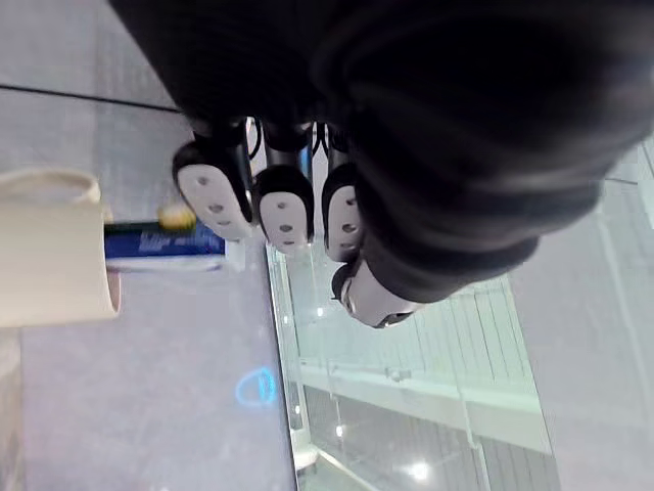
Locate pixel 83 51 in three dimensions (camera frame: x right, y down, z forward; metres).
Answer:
(-0.323, -0.264, 0.389)

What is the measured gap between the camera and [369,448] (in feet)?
1.583

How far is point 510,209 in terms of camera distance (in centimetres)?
6.0

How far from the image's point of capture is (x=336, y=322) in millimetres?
498

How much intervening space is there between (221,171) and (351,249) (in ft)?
0.161

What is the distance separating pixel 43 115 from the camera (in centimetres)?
35.8

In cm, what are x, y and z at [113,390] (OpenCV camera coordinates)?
(-24.9, 15.0, 34.7)

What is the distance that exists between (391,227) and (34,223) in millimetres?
169

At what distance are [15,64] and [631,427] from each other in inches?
36.70

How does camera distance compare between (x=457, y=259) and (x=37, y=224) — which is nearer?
(x=457, y=259)

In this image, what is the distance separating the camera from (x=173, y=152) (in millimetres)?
424

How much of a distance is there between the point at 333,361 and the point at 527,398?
44.5 cm

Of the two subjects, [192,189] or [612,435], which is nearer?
[192,189]

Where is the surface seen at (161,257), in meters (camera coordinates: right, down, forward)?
(-0.090, 0.000, 0.159)

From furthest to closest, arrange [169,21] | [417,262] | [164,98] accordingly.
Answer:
[164,98]
[417,262]
[169,21]

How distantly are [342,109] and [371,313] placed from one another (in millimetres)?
69

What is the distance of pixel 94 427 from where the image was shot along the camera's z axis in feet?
1.092

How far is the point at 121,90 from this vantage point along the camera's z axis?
0.404 metres

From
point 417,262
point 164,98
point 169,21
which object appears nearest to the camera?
point 169,21

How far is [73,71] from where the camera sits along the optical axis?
38.0cm

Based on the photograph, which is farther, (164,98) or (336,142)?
(164,98)

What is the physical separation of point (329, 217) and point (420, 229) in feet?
0.121

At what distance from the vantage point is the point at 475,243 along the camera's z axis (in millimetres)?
69
